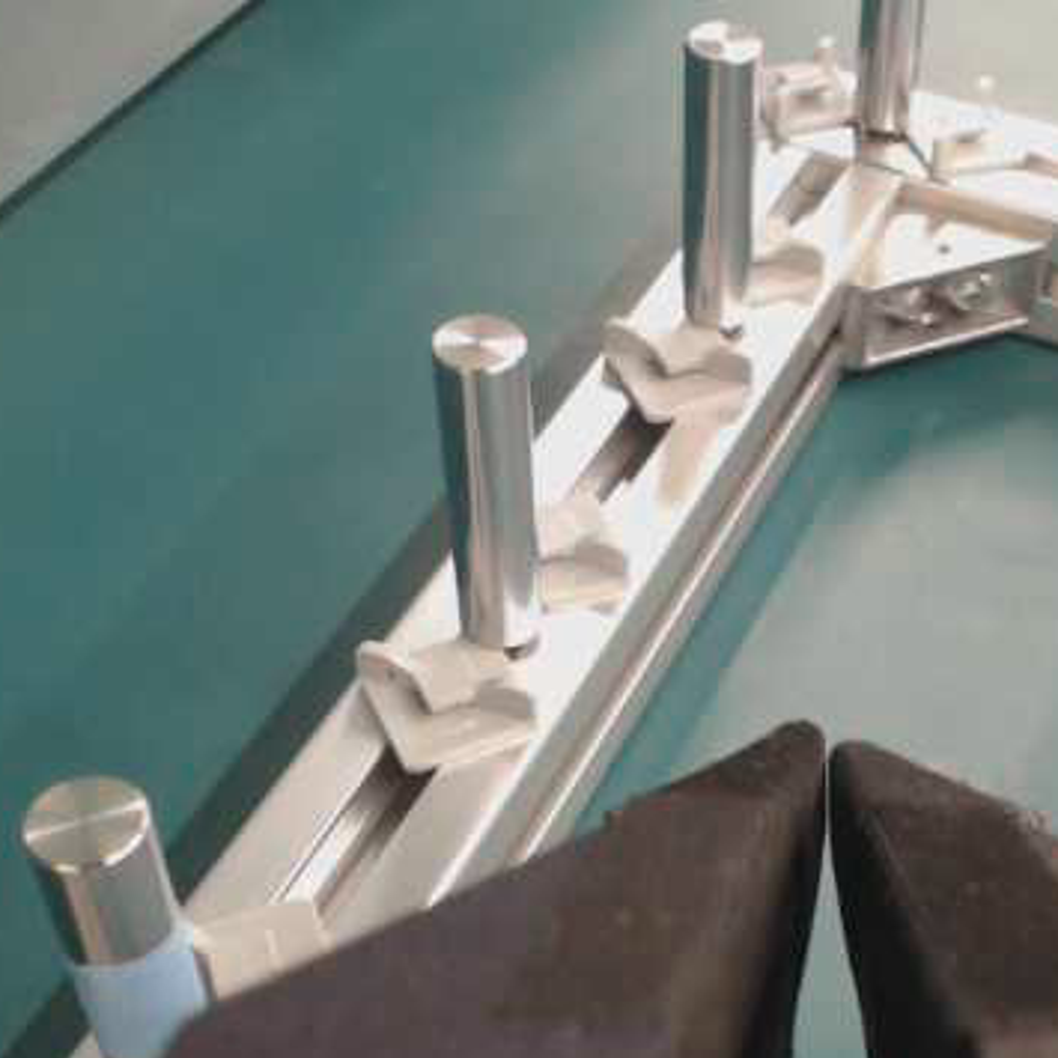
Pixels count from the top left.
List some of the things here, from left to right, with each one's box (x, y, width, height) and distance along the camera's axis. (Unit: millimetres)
- silver metal cylinder: [21, 778, 161, 188]; 185 mm
- white plastic bracket: [355, 638, 178, 137]; 259 mm
- silver metal cylinder: [432, 316, 107, 337]; 236 mm
- white plastic bracket: [539, 492, 93, 119]; 280 mm
- white plastic bracket: [602, 319, 152, 107]; 309 mm
- silver metal cylinder: [682, 21, 81, 310]; 287 mm
- white plastic bracket: [745, 215, 81, 92]; 330 mm
- white plastic bracket: [760, 36, 95, 104]; 382 mm
- silver metal cylinder: [858, 0, 69, 137]; 376 mm
- white plastic bracket: [927, 75, 98, 107]; 373 mm

